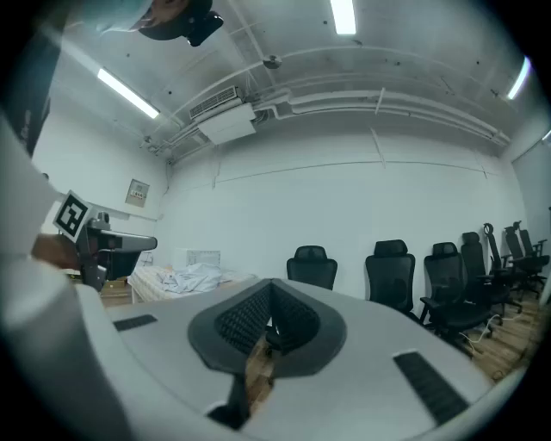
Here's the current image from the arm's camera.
closest between the spot at (339, 249) and the spot at (204, 159) = spot at (339, 249)
deeper object, the spot at (316, 133) vs the spot at (192, 214) = spot at (192, 214)
the spot at (394, 232) compared to the spot at (257, 214), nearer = spot at (394, 232)
